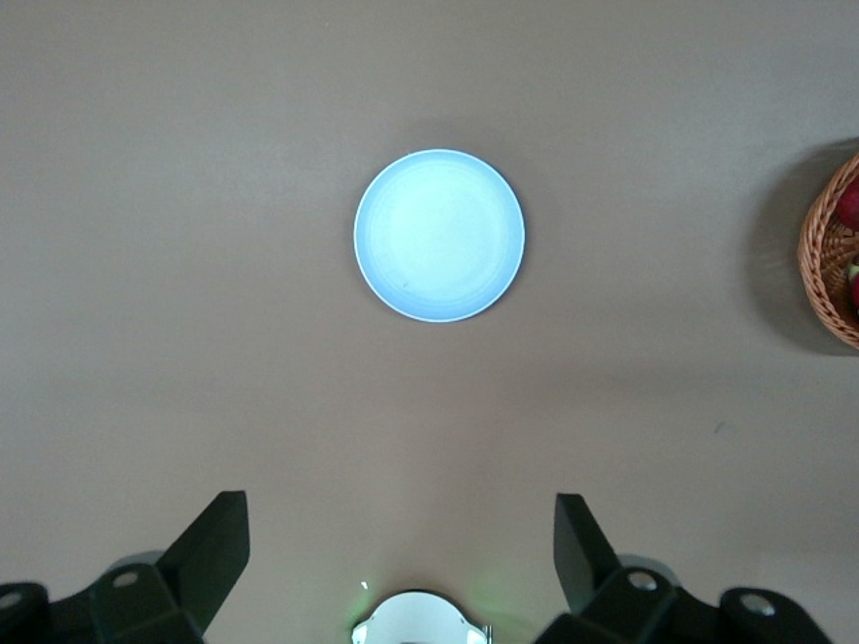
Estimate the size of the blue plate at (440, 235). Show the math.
True size ≈ 19.9 cm
Opposite edges: (439, 149), (439, 322)
Size in the image = 322 − 149 = 173 px
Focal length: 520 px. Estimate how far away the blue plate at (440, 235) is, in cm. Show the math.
Depth = focal length × true size / size in the image = 520 × 19.9 / 173 = 59.8 cm
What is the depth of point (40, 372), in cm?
68.9
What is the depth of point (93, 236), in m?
0.648
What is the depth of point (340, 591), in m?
0.726
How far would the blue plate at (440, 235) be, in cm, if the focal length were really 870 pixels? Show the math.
Depth = focal length × true size / size in the image = 870 × 19.9 / 173 = 100.1 cm
